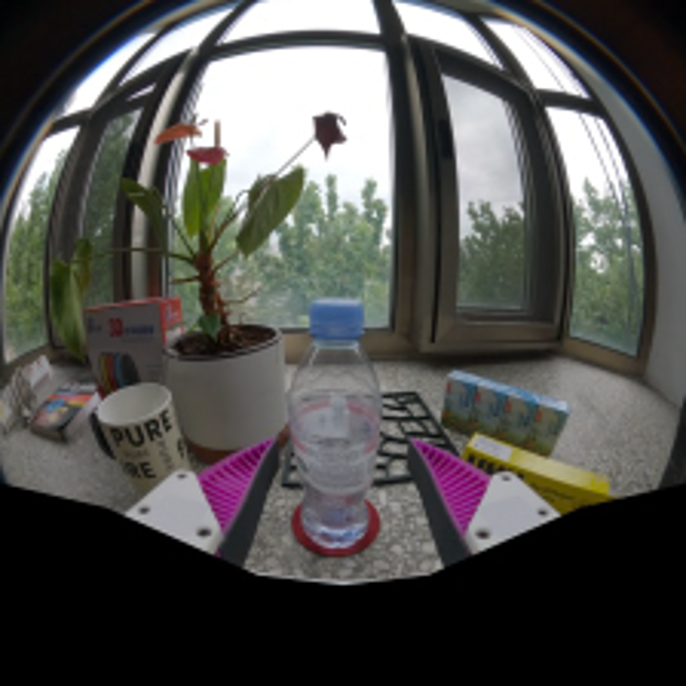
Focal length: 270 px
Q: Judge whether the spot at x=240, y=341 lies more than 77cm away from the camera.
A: no
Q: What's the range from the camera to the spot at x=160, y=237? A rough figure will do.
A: 24cm
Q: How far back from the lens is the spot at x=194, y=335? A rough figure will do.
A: 33cm
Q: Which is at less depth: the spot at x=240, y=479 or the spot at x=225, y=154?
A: the spot at x=240, y=479
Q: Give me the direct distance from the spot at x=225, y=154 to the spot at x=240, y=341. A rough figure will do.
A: 25cm
